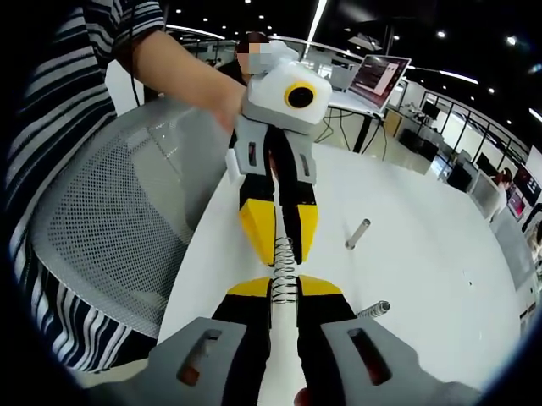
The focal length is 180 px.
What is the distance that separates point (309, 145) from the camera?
179 mm

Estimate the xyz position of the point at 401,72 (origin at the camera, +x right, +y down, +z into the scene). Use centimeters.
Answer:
(39.3, -40.6, 35.0)

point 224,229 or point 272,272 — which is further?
point 224,229

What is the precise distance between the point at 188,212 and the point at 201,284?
0.131m

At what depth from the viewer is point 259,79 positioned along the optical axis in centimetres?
13.0

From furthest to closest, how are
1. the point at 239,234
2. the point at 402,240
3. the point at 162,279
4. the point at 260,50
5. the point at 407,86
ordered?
the point at 407,86 > the point at 402,240 > the point at 239,234 > the point at 162,279 > the point at 260,50

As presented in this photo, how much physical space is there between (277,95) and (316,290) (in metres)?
0.146

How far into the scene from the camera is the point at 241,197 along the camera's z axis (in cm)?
13.5

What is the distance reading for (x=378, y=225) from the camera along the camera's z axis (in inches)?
11.86

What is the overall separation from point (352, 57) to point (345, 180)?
5.332 m

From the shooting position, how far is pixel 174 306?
15.3 centimetres

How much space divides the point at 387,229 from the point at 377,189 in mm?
139

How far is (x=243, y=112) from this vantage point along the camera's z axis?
15.4 centimetres

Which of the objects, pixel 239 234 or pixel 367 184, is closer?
pixel 239 234

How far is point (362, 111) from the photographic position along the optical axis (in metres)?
0.468

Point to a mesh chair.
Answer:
(102, 245)

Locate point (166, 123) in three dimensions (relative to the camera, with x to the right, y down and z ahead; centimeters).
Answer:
(-18.6, -13.0, 24.1)

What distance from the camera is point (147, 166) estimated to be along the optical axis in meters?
0.208
